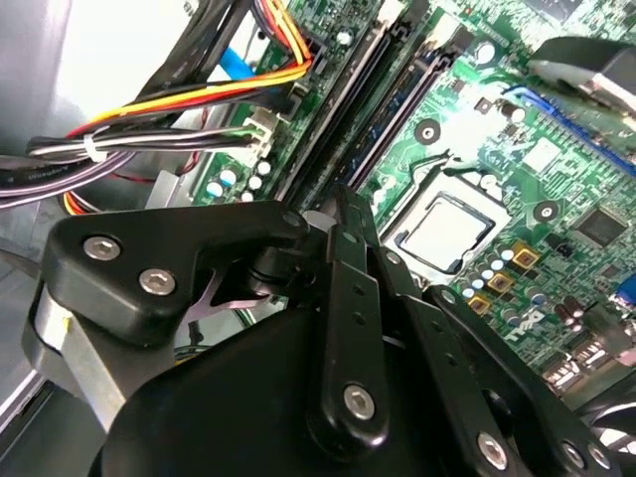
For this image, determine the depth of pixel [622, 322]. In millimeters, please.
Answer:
Close to 220 mm.
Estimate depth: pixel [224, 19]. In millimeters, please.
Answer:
About 120 mm from the camera.
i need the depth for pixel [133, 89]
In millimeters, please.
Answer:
194 mm.
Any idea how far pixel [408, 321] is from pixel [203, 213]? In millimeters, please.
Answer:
Straight line: 58 mm.
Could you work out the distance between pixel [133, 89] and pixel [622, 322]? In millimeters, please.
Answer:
About 291 mm, straight-line.
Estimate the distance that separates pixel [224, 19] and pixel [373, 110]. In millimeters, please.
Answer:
Around 74 mm, point to point.
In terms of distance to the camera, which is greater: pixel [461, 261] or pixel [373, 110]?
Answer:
Pixel [461, 261] is further away.
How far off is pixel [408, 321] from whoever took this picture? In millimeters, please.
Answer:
About 97 mm.
